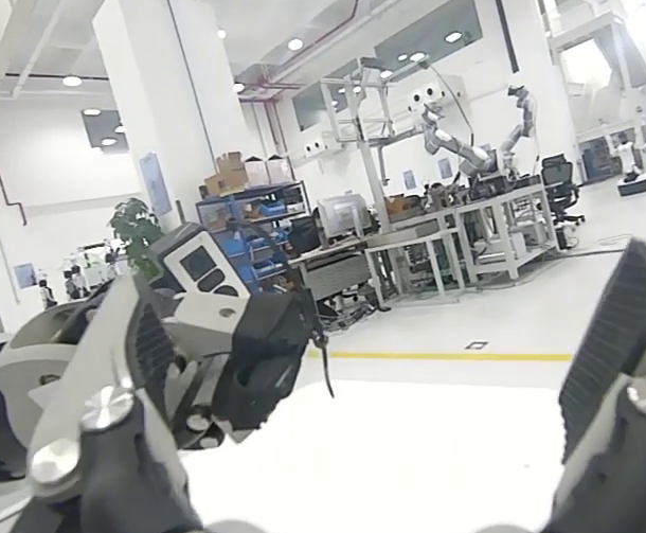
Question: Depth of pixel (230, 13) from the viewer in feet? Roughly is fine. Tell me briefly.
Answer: Looks like 21 feet.

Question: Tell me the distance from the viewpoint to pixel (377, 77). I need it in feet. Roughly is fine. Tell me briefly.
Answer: Close to 17 feet.

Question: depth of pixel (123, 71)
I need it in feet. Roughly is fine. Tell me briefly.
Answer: Around 17 feet.

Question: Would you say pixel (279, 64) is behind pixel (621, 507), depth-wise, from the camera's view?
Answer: yep

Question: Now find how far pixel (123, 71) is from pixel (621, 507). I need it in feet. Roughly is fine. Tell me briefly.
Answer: Around 19 feet, point to point.

